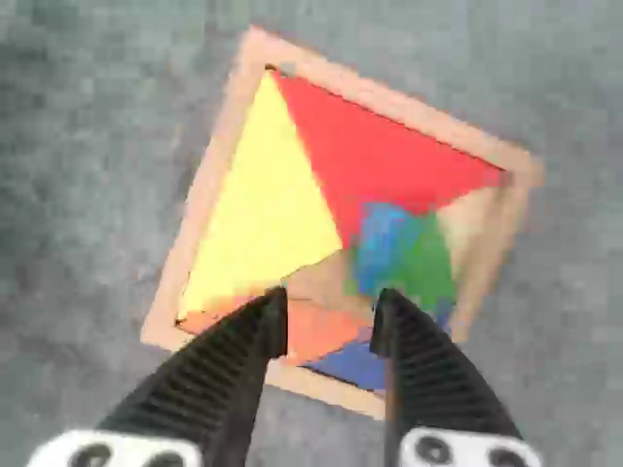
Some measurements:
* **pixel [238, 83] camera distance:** 159 millimetres
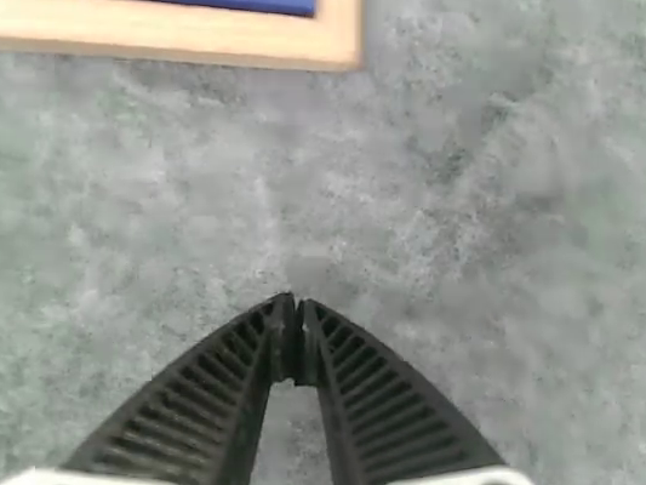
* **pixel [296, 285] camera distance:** 135 millimetres
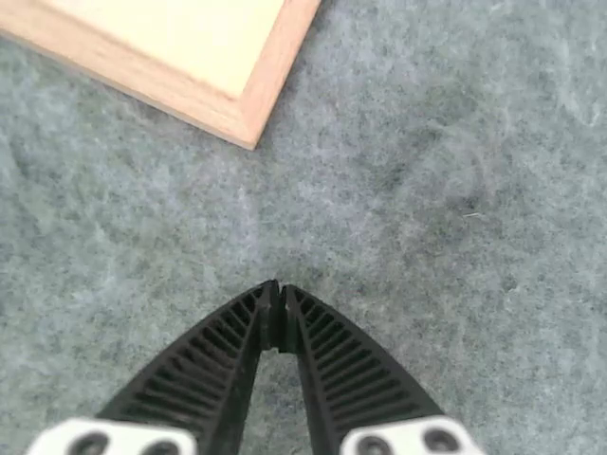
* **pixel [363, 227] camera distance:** 140 millimetres
